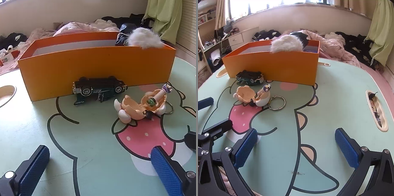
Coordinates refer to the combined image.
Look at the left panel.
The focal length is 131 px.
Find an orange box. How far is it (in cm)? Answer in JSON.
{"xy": [98, 70], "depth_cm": 16.6}
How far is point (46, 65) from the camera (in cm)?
14.3
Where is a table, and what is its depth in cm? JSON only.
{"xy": [0, 138], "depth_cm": 12.5}
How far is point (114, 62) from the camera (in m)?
0.164
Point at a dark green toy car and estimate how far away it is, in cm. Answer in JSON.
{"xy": [99, 90], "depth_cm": 15.7}
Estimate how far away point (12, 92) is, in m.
0.202
